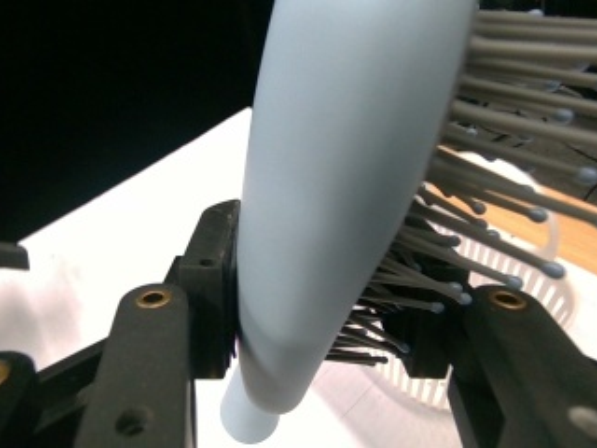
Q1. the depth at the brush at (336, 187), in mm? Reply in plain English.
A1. Seen from the camera, the brush at (336, 187) lies at a depth of 55 mm.

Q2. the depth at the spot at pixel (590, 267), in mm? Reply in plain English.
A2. Seen from the camera, the spot at pixel (590, 267) lies at a depth of 357 mm.

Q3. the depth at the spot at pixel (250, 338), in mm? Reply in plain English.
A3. Seen from the camera, the spot at pixel (250, 338) lies at a depth of 81 mm.

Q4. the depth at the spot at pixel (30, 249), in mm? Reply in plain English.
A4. Seen from the camera, the spot at pixel (30, 249) lies at a depth of 449 mm.

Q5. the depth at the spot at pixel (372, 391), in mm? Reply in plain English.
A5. Seen from the camera, the spot at pixel (372, 391) lies at a depth of 292 mm.

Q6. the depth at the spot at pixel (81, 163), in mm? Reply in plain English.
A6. Seen from the camera, the spot at pixel (81, 163) lies at a depth of 1022 mm.

